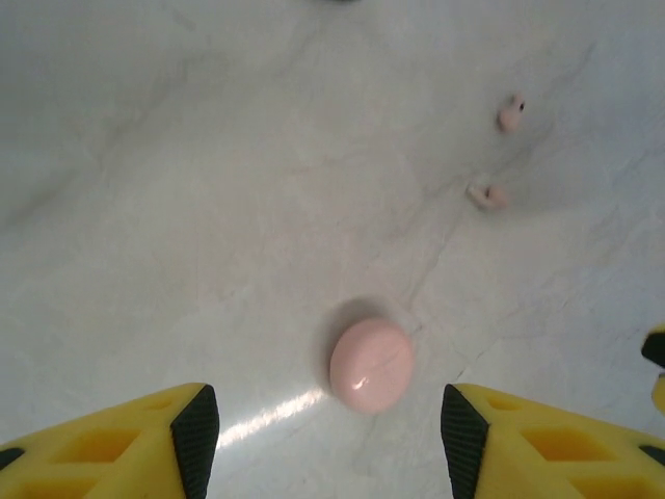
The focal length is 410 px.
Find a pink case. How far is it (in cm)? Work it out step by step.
Location: (371, 365)
Edges: (349, 407), (395, 322)
Size in pixels = sqrt((395 - 349)^2 + (407 - 322)^2) = 97 px
True size ≈ 4.9 cm
Distance = focal length * true size / size in pixels = 410 * 4.9 / 97 = 20.7 cm
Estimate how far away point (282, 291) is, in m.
0.198
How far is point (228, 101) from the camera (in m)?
0.178
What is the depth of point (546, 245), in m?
0.323
